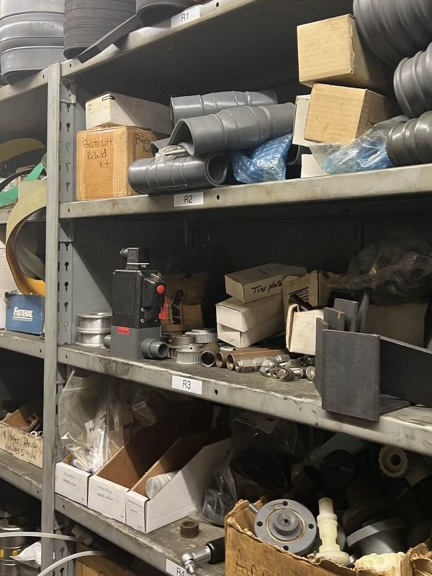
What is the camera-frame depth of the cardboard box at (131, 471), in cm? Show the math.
Opposite edges: (166, 423), (107, 517)
Actual size across the line of sight ≈ 27.6 cm
Size in pixels = sqrt((166 - 107)^2 + (517 - 423)^2) = 111 px
Focal length ≈ 570 px
Distance from the camera = focal length * actual size / size in pixels = 570 * 27.6 / 111 = 141.7 cm
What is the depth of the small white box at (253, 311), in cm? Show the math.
Opposite edges: (216, 316), (283, 311)
Actual size across the line of sight ≈ 15.3 cm
Size in pixels = sqrt((283 - 216)^2 + (316 - 311)^2) = 67 px
Distance from the camera = focal length * actual size / size in pixels = 570 * 15.3 / 67 = 130.2 cm
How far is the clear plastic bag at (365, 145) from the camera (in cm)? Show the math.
Opposite edges: (318, 161), (405, 119)
Actual size across the line of sight ≈ 16.1 cm
Size in pixels = sqrt((405 - 318)^2 + (161 - 119)^2) = 97 px
Distance from the camera = focal length * actual size / size in pixels = 570 * 16.1 / 97 = 94.6 cm
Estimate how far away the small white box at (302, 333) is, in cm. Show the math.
Opposite edges: (306, 310), (298, 354)
Actual size across the line of sight ≈ 9.3 cm
Size in pixels = sqrt((306 - 298)^2 + (354 - 310)^2) = 45 px
Distance from the camera = focal length * actual size / size in pixels = 570 * 9.3 / 45 = 117.8 cm
